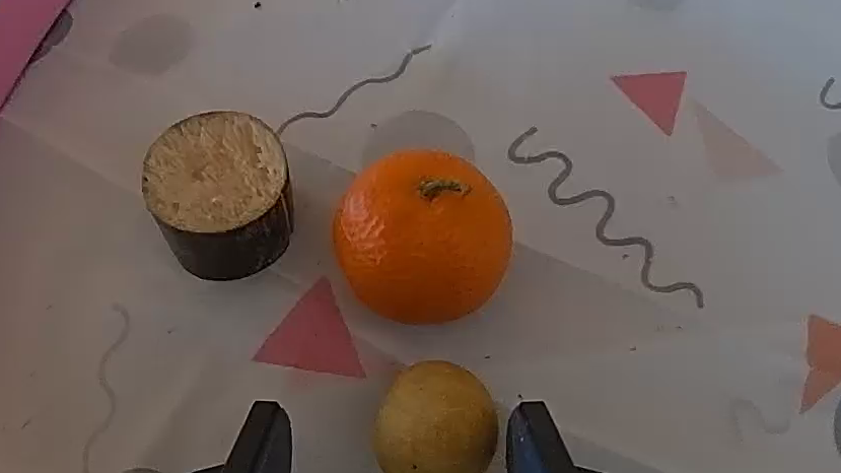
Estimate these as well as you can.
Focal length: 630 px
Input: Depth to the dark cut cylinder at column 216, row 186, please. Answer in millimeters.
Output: 139 mm
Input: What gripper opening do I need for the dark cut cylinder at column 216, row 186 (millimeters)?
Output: 33 mm
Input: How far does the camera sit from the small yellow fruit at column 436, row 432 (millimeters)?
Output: 118 mm
